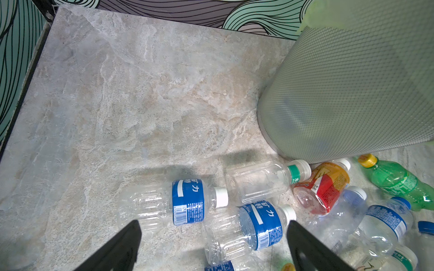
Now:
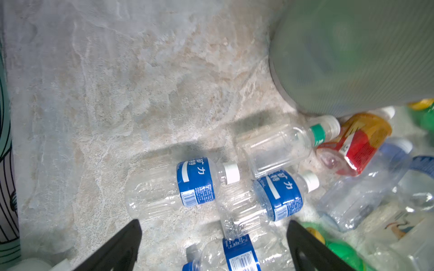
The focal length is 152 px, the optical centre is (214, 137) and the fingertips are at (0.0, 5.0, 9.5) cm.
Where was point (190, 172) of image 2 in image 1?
[185, 188]
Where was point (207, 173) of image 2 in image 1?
[200, 191]
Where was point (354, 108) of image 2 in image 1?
[321, 157]
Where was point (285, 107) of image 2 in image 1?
[268, 149]
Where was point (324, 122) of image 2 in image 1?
[299, 164]
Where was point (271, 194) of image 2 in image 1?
[255, 220]
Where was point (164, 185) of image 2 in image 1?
[158, 198]
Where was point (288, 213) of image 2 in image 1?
[269, 240]
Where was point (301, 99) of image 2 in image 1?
[280, 144]
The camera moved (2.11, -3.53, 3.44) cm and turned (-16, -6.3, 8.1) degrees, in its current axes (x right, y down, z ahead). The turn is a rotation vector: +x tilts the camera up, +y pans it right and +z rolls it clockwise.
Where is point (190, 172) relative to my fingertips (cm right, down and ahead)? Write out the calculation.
In image 1: (185, 188)
Lens distortion: small
Corrected for the turn = (185, 188) rotated by (16, 6.3, -8.1) degrees = (207, 146)
Shift in y = 146 - 172 = -26 px
Pixels from centre = 146 - 137 = 9 px
Depth = (focal length * move down - pixels from centre * move ahead) / shift = (152 * (-3.53) - 9 * 3.44) / (-26) = (-536.56 - 30.96) / (-26) = -567.52 / (-26) = 21.8 cm
Right of the camera ≈ -3.5 cm
Down from the camera ≈ 4.6 cm
Offset = (right, down, depth) - fingertips = (-3.5, 4.6, 21.8) - (0.0, 5.0, 9.5) = (-3.5, -0.4, 12.3) cm
If I closed now, would that point be between the fingertips? no
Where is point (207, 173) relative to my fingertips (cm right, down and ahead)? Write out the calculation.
In image 1: (200, 191)
Lens distortion: small, but non-square pixels can throw off triangulation
Depth ≈ 20.9 cm
Right of the camera ≈ -0.9 cm
Down from the camera ≈ 4.6 cm
Offset = (right, down, depth) - fingertips = (-0.9, 4.6, 20.9) - (0.0, 5.0, 9.5) = (-0.9, -0.4, 11.4) cm
If I closed now, would that point be between the fingertips? no
